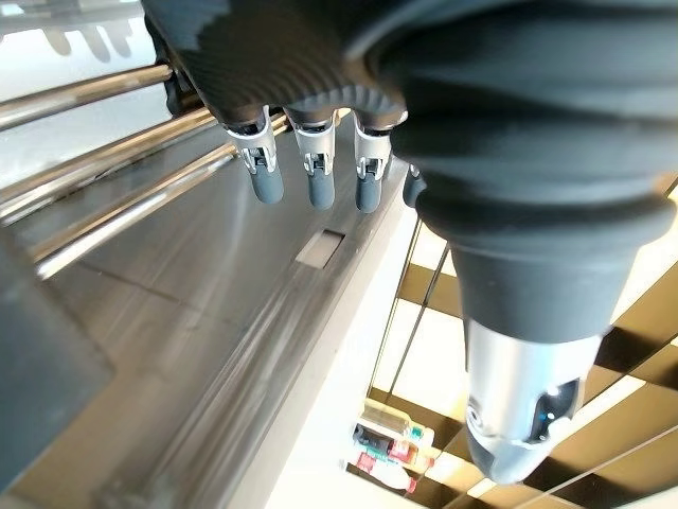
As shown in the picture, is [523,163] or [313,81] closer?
[523,163]

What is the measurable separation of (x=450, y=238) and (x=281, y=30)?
54mm

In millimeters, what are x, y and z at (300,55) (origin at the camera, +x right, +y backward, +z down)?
(-10, -72, -47)

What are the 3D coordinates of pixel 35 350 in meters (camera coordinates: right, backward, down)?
(-0.119, -0.126, 0.029)

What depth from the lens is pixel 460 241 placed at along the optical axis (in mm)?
64

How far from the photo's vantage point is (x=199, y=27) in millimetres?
73

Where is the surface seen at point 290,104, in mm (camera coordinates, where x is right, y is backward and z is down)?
(-16, -94, -48)

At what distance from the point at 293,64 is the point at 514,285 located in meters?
0.068

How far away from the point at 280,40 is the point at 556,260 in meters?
0.070

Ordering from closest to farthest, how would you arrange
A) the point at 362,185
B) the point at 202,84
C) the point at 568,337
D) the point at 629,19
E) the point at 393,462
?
the point at 629,19, the point at 568,337, the point at 202,84, the point at 362,185, the point at 393,462

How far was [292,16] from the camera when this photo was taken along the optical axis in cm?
6.4

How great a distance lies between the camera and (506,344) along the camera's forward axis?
0.235 feet

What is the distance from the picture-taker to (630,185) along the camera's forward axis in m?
0.053

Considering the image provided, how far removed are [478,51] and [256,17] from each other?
4.5cm

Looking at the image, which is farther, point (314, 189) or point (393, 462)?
point (393, 462)

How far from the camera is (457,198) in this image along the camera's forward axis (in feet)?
0.205

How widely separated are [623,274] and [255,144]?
5.09 inches

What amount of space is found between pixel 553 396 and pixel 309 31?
9.3cm

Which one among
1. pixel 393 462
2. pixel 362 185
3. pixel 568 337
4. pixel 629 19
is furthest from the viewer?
pixel 393 462

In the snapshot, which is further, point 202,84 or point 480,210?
point 202,84

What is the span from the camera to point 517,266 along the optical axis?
0.198 ft

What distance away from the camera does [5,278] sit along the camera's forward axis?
119mm

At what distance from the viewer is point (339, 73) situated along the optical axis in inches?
2.89
